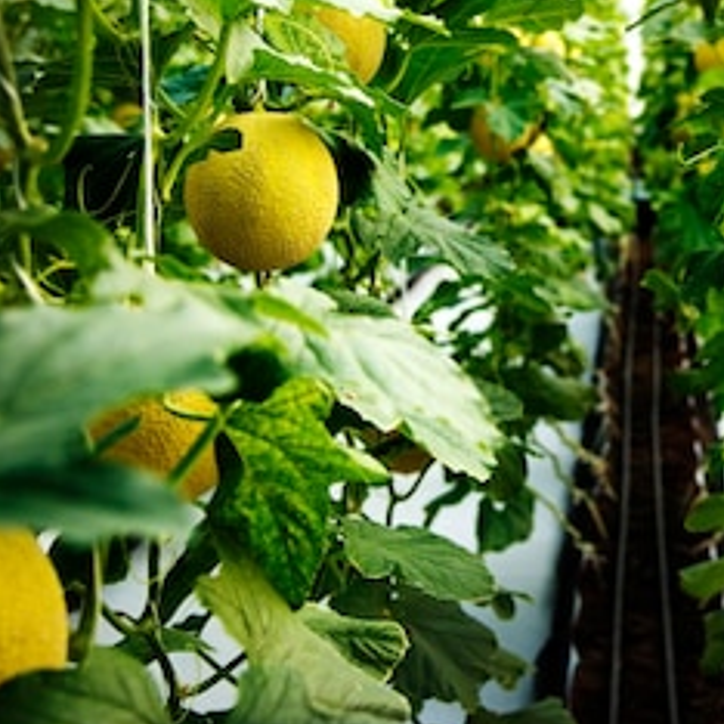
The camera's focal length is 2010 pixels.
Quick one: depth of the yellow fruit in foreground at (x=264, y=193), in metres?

around 1.757 metres

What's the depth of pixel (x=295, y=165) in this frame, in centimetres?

around 178.8 centimetres

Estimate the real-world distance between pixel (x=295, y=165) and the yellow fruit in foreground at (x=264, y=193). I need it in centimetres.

around 4.5 centimetres

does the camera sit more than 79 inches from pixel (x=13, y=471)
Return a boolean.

false

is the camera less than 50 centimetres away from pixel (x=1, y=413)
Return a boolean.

false

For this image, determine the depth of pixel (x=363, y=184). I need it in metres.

around 2.309 metres

